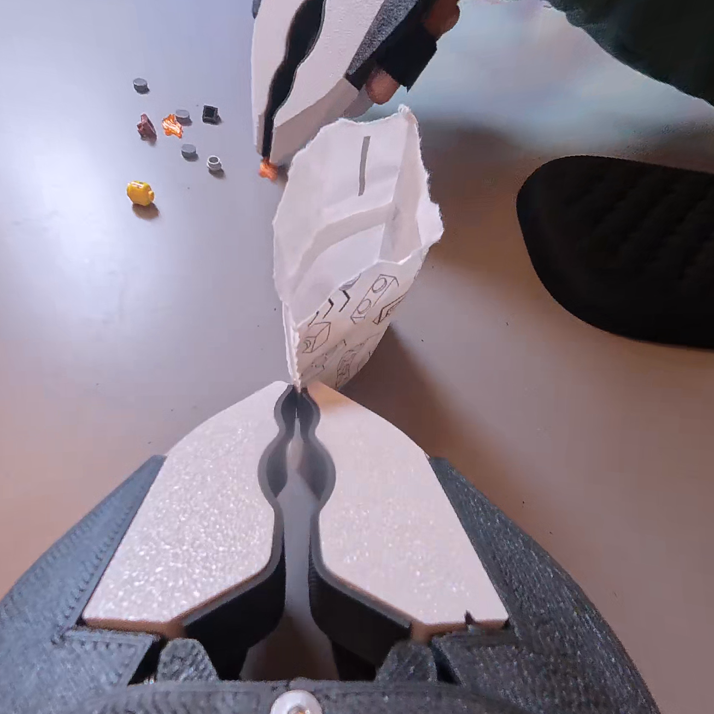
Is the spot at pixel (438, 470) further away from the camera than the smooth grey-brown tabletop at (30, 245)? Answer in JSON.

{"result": false}

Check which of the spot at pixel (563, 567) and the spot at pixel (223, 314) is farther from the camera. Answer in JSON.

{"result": "spot at pixel (223, 314)"}

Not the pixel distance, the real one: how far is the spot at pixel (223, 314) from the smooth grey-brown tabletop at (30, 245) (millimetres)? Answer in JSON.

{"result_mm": 92}

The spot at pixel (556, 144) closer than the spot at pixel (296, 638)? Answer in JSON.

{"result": false}

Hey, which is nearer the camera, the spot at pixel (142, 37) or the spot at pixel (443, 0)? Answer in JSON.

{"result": "spot at pixel (443, 0)"}

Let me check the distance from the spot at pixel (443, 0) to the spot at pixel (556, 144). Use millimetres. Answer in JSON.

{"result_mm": 137}

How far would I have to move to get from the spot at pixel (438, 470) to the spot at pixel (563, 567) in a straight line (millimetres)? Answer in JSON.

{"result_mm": 111}

